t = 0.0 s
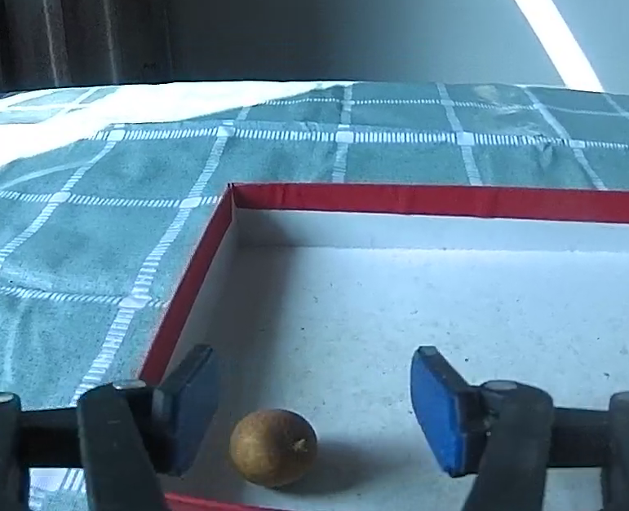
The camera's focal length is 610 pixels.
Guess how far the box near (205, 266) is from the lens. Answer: about 264 millimeters
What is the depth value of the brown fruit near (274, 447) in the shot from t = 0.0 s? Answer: about 179 millimeters
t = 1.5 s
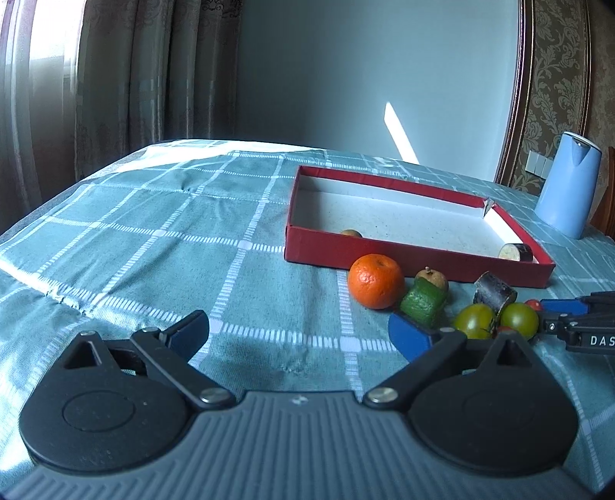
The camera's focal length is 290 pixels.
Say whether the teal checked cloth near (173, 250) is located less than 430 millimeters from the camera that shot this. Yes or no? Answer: yes
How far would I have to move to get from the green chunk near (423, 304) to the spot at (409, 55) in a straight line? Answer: about 1180 millimeters
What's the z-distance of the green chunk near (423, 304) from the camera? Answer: about 185 millimeters
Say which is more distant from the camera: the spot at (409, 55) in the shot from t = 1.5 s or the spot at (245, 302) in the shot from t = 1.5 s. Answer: the spot at (409, 55) in the shot from t = 1.5 s
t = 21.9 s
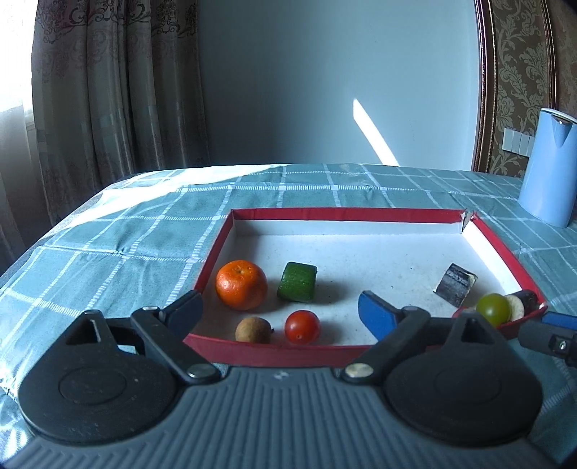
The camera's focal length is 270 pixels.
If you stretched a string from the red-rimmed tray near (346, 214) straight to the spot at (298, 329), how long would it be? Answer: about 177 millimeters
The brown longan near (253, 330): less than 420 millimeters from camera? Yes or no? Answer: yes
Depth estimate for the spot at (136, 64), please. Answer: about 732 millimeters
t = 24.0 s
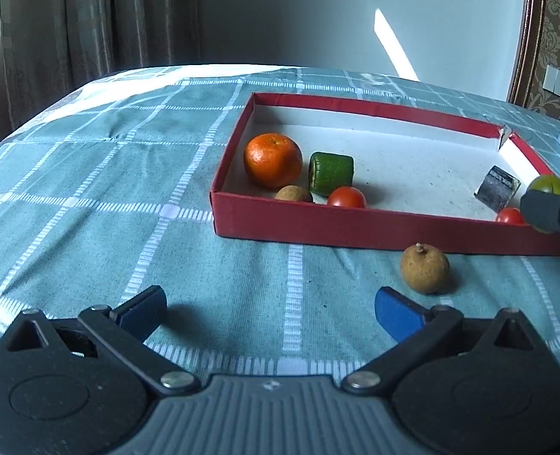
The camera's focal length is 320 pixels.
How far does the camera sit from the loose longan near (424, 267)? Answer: about 159 millimeters
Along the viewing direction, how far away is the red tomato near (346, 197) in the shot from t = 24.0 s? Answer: about 197 millimeters
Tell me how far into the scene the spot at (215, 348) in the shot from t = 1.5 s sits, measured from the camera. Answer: about 160 millimeters
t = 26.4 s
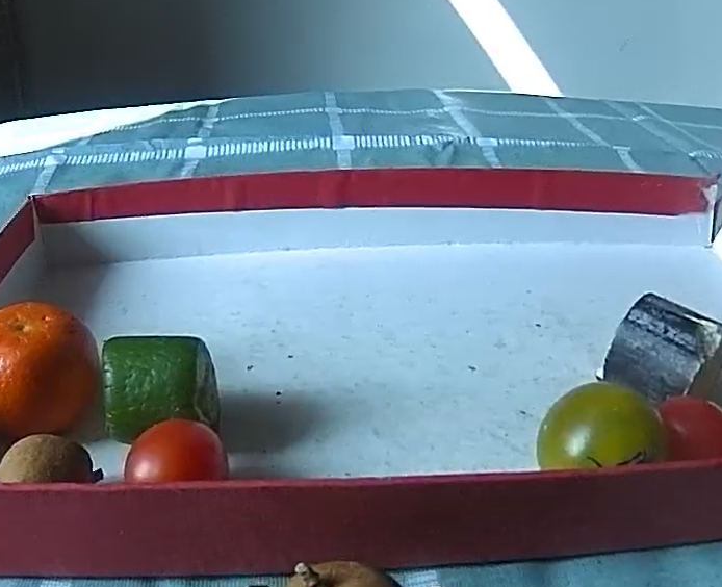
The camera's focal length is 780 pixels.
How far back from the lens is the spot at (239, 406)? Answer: about 234 millimeters
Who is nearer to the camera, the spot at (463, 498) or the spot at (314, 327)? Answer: the spot at (463, 498)
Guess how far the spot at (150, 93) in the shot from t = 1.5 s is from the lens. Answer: about 715 millimeters
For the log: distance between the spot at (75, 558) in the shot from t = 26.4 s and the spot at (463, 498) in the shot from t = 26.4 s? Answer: about 92 millimeters
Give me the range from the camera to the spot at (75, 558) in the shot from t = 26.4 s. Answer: about 167 millimeters
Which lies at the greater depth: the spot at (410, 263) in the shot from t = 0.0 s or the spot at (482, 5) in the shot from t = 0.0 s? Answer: the spot at (482, 5) in the shot from t = 0.0 s
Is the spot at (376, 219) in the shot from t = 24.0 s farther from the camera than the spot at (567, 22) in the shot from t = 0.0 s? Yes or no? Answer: no
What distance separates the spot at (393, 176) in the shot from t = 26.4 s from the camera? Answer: about 334 millimeters
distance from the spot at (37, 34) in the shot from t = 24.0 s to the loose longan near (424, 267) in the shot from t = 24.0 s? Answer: about 953 millimeters
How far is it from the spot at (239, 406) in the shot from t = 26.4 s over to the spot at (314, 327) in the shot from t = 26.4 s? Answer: about 52 millimeters
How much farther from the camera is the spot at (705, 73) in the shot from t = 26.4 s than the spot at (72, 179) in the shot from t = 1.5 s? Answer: 469 millimeters
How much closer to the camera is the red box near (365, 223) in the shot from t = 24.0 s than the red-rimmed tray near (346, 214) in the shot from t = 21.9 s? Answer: 140 millimeters
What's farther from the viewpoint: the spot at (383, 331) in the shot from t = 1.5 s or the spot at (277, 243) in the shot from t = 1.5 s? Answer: the spot at (277, 243) in the shot from t = 1.5 s
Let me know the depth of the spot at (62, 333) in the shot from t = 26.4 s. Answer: about 218 millimeters
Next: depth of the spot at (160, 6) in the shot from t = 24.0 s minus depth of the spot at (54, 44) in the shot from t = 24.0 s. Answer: about 315 millimeters
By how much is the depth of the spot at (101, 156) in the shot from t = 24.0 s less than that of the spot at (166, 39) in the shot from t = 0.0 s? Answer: 967 millimeters
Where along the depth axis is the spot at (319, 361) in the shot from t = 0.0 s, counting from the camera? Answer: about 242 millimeters
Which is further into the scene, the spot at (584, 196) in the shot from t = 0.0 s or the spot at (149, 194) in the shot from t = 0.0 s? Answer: the spot at (149, 194) in the shot from t = 0.0 s
